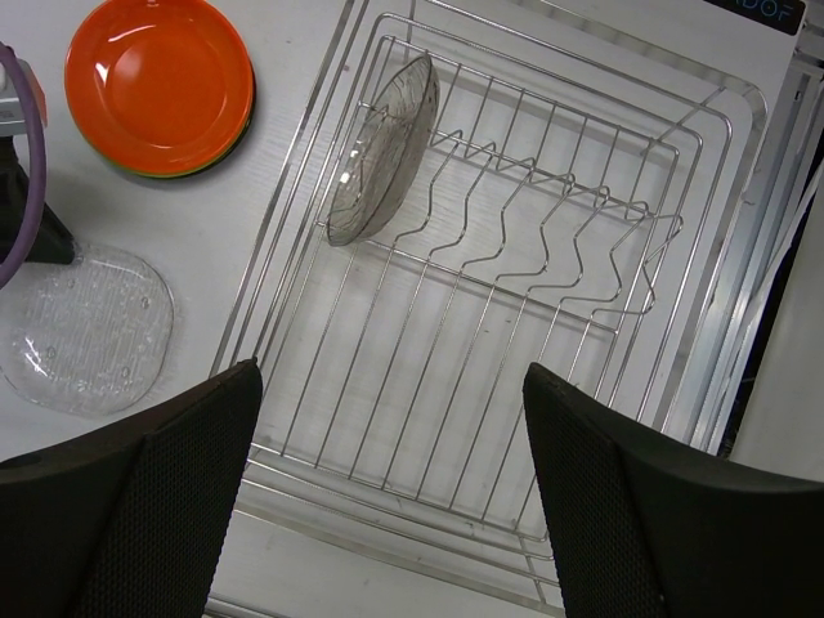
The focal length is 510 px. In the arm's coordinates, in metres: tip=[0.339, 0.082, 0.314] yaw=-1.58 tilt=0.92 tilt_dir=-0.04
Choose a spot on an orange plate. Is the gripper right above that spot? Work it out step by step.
Orange plate: pixel (159, 70)
Going straight down, the gripper lands at: (389, 345)
Error right in the image ≈ -0.200 m
Error up in the image ≈ 0.233 m
Image right, in the arm's axes = (cos(yaw), sin(yaw)) = (cos(-1.58), sin(-1.58)) = (-0.009, -1.000)
Image up, in the arm's axes = (-sin(yaw), cos(yaw)) = (1.000, -0.009)
Move = error right · image right + error up · image up = -0.200 · (-0.009, -1.000) + 0.233 · (1.000, -0.009) = (0.235, 0.198) m
New position = tip + move = (0.339, 0.082) + (0.235, 0.198) = (0.574, 0.280) m
Distance to move = √(0.235² + 0.198²) = 0.307 m
Lined up (within 0.02 m)? 0.307 ≥ 0.02, so no
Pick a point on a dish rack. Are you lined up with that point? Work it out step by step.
Dish rack: pixel (554, 238)
Going straight down, the gripper lands at: (389, 345)
Error right in the image ≈ 0.148 m
Error up in the image ≈ 0.097 m
Image right, in the arm's axes = (cos(yaw), sin(yaw)) = (cos(-1.58), sin(-1.58)) = (-0.009, -1.000)
Image up, in the arm's axes = (-sin(yaw), cos(yaw)) = (1.000, -0.009)
Move = error right · image right + error up · image up = 0.148 · (-0.009, -1.000) + 0.097 · (1.000, -0.009) = (0.096, -0.149) m
New position = tip + move = (0.339, 0.082) + (0.096, -0.149) = (0.435, -0.067) m
Distance to move = √(0.096² + (-0.149)²) = 0.177 m
Lined up (within 0.02 m)? 0.177 ≥ 0.02, so no
